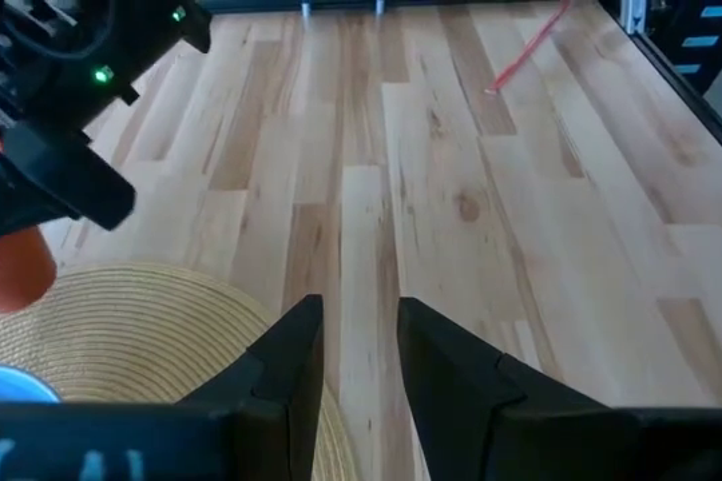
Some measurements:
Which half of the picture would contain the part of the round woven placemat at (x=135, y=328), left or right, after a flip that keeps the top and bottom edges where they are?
Right
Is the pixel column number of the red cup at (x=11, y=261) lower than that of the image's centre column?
Yes
